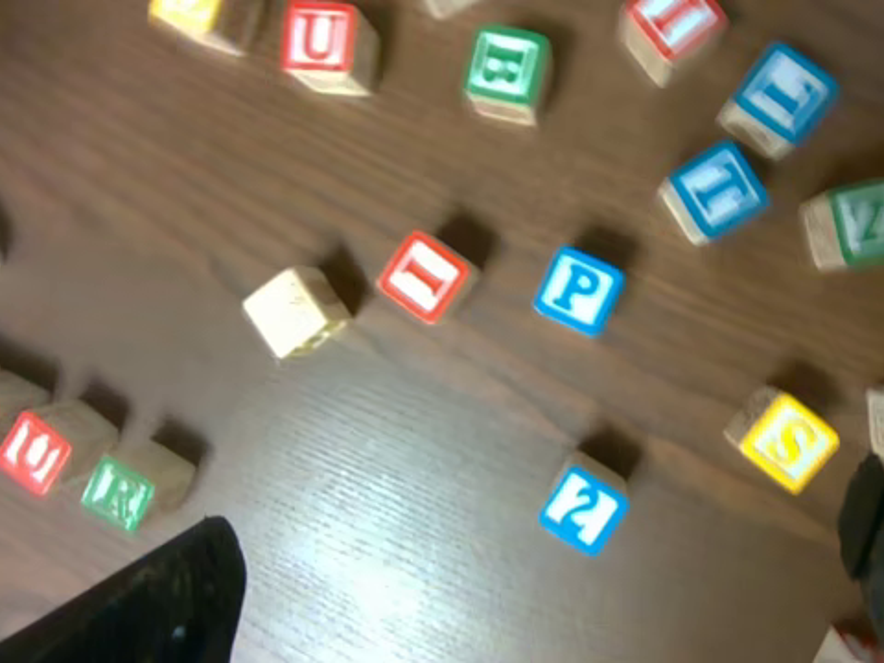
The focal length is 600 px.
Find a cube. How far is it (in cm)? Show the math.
Position in the image: (711, 194)
Opposite edges: (691, 160), (733, 227)
Size in the image = sqrt((733 - 691)^2 + (227 - 160)^2) = 79 px
Actual size ≈ 3.2 cm
Distance = focal length * actual size / size in the image = 600 * 3.2 / 79 = 24.3 cm
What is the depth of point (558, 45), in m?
0.276
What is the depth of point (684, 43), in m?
0.242
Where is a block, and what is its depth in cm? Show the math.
Position in the image: (781, 102)
Opposite edges: (746, 79), (813, 129)
Size in the image = sqrt((813 - 746)^2 + (129 - 79)^2) = 84 px
Actual size ≈ 3.4 cm
Distance = focal length * actual size / size in the image = 600 * 3.4 / 84 = 24.3 cm
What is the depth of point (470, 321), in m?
0.286
